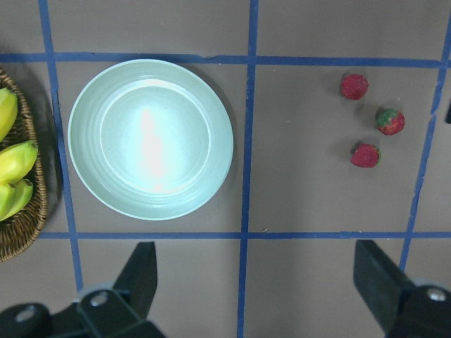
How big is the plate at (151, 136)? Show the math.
Actual size ≈ 19.5 cm
Endpoints: (68, 132), (233, 146)
Apparent size = √((233 - 68)² + (146 - 132)²) = 166 px
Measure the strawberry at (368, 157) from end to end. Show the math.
Actual size ≈ 3.1 cm
Endpoints: (355, 150), (378, 162)
Apparent size = √((378 - 355)² + (162 - 150)²) = 26 px
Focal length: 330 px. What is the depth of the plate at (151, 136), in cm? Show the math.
Depth = focal length · actual size / apparent size = 330 · 19.5 / 166 = 38.8 cm
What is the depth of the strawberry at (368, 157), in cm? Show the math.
Depth = focal length · actual size / apparent size = 330 · 3.1 / 26 = 39.3 cm
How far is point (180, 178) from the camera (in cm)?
42.6
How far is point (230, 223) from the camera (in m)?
0.458
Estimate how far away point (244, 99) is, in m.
0.407
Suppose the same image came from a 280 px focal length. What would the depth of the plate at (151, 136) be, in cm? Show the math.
Depth = focal length · actual size / apparent size = 280 · 19.5 / 166 = 32.9 cm
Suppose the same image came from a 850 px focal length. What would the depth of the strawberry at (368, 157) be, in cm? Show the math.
Depth = focal length · actual size / apparent size = 850 · 3.1 / 26 = 101.3 cm
